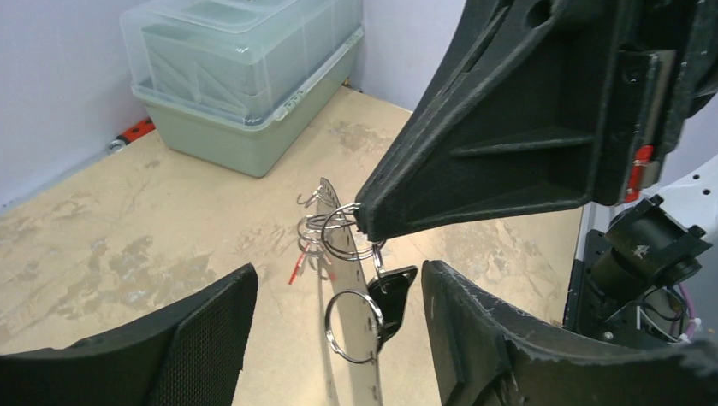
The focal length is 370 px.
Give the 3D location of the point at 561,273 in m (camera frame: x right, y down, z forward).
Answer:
(0.288, 0.099, 0.513)

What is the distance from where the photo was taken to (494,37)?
118 millimetres

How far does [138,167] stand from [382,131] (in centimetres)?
42.0

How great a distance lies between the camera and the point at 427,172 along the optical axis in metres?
0.115

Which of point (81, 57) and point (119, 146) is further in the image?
point (119, 146)

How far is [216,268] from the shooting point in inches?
18.38

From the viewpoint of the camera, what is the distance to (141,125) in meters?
0.651

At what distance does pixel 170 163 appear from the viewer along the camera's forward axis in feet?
1.932

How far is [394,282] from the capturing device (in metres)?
0.126

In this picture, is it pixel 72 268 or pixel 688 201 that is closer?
pixel 688 201

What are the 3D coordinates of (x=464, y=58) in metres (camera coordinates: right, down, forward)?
(0.035, -0.047, 0.120)

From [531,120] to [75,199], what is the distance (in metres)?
0.609

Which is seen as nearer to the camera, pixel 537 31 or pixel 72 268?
pixel 537 31

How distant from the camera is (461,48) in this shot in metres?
0.124

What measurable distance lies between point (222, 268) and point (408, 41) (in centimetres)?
56.2

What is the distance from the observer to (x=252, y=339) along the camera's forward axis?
12.1 centimetres

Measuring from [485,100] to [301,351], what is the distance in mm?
366

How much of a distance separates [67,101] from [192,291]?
14.13 inches

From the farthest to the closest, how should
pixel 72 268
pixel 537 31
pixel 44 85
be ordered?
pixel 44 85 → pixel 72 268 → pixel 537 31

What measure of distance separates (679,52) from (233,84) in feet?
1.488

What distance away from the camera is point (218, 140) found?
53.7 cm

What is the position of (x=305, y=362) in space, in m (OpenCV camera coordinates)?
(-0.058, 0.173, 0.397)

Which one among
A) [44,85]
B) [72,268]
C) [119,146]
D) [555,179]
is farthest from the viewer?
[119,146]
